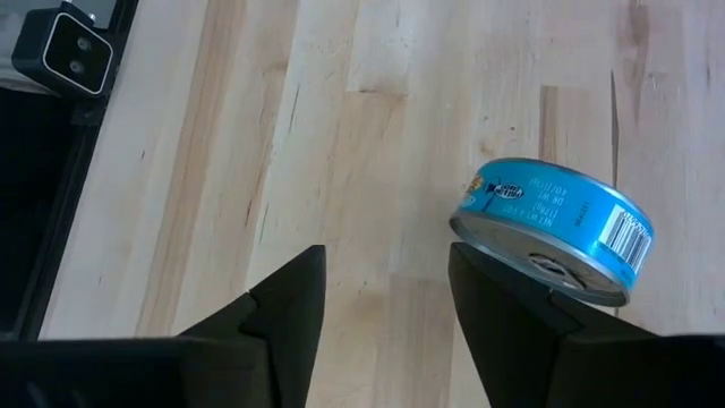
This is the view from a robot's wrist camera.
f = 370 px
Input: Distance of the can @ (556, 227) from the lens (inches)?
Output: About 5.6 in.
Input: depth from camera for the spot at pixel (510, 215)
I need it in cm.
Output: 15.1 cm.
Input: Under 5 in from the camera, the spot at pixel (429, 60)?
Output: No.
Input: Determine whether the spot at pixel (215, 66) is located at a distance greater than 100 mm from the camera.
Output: Yes.
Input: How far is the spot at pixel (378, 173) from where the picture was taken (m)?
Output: I'd say 0.244 m.
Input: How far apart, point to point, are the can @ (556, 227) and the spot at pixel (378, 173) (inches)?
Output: Roughly 4.9 in.
